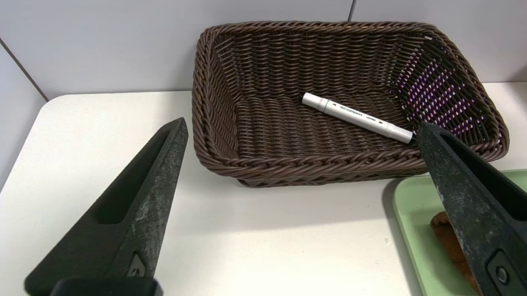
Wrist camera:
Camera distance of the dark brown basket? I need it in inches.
16.4
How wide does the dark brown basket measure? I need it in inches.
7.4
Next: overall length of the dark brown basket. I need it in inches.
11.6
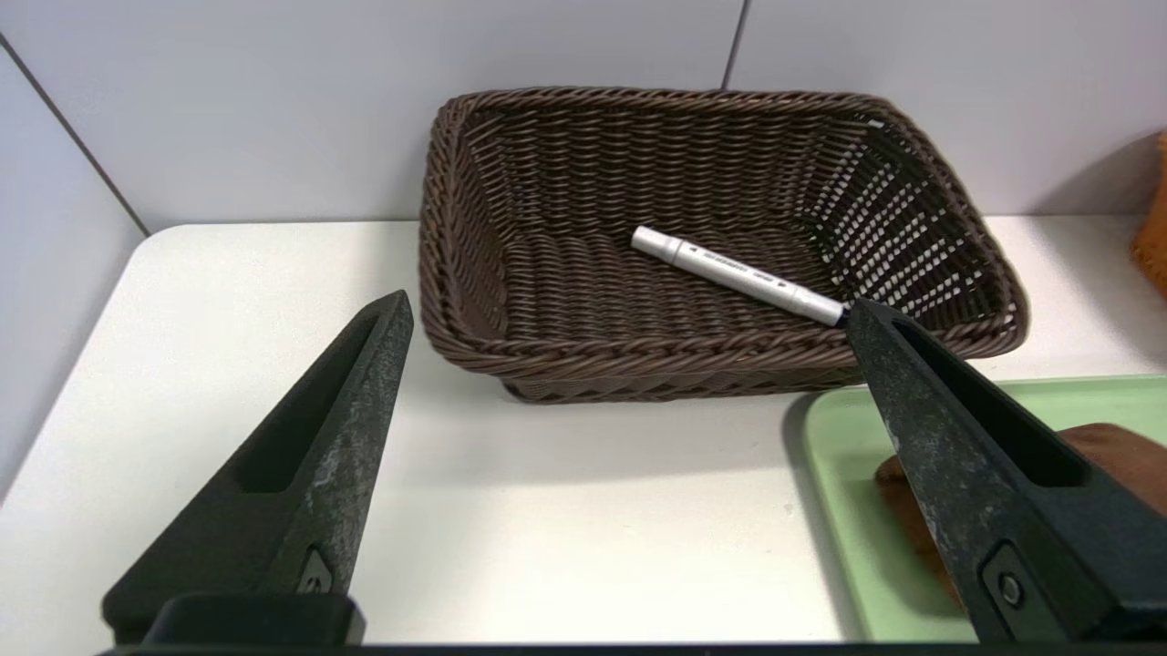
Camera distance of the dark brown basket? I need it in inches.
16.2
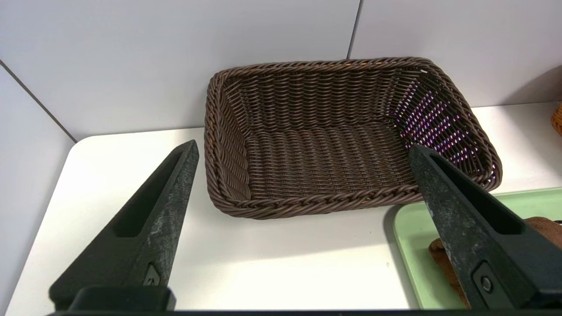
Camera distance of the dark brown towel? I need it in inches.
11.3
